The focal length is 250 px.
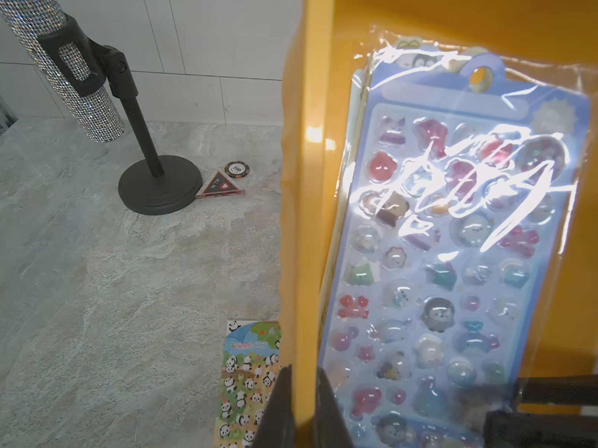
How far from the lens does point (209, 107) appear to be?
19.60 inches

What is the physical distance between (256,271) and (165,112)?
0.36 meters

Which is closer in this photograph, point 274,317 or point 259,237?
point 274,317

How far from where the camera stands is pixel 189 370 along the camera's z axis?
0.23 metres

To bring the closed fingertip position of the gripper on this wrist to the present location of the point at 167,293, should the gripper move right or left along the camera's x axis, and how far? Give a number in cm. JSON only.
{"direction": "left", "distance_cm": 14.6}

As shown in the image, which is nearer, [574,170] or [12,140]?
[574,170]

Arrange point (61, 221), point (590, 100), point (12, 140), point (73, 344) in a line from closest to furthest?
point (590, 100)
point (73, 344)
point (61, 221)
point (12, 140)

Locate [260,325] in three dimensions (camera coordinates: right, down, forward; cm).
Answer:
(-4.0, 9.9, 26.0)

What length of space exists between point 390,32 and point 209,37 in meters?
0.44

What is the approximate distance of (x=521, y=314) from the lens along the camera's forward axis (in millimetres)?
115

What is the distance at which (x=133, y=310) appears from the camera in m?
0.26

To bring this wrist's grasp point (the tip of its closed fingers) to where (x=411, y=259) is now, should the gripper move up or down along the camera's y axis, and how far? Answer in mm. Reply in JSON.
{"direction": "up", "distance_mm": 37}

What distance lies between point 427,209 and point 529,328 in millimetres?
75

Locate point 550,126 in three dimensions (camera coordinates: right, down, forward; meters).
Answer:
(0.106, -0.039, 0.103)

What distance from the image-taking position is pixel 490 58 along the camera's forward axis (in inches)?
4.20

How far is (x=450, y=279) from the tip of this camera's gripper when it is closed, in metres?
0.08

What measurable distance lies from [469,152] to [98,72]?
0.31 m

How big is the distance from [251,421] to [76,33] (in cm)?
33.7

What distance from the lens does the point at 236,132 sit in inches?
18.59

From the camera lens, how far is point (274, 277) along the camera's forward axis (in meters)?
0.29

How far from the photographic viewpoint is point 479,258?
0.11 m

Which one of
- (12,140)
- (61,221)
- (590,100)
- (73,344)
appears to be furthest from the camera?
(12,140)

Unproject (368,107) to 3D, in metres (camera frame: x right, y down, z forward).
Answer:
(0.031, -0.048, 0.112)

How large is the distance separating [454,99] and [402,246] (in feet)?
0.21

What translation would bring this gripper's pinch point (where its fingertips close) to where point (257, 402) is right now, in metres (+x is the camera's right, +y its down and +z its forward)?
(-0.040, 0.094, 0.125)

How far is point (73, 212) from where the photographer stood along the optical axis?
33.9cm

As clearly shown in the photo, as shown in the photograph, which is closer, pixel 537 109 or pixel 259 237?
pixel 537 109
